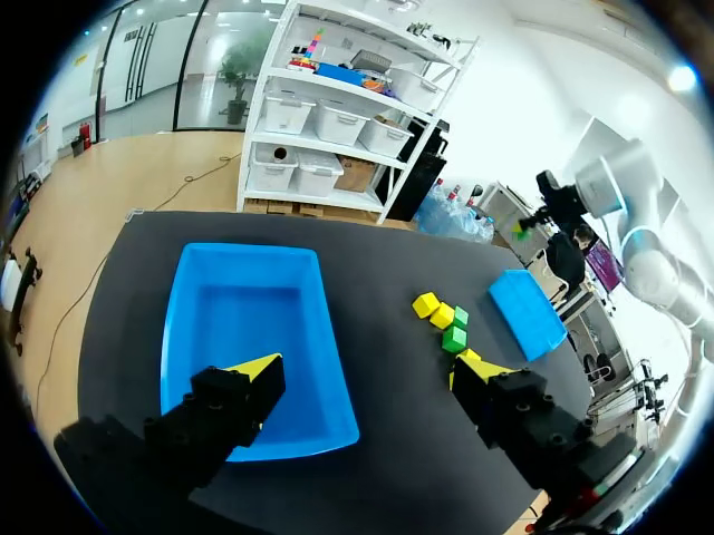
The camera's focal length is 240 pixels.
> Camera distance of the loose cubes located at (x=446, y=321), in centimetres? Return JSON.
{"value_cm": 37.8}
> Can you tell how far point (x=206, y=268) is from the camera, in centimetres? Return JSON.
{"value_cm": 24.6}
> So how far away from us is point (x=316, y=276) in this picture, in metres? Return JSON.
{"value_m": 0.265}
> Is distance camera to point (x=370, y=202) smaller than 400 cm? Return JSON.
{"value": true}
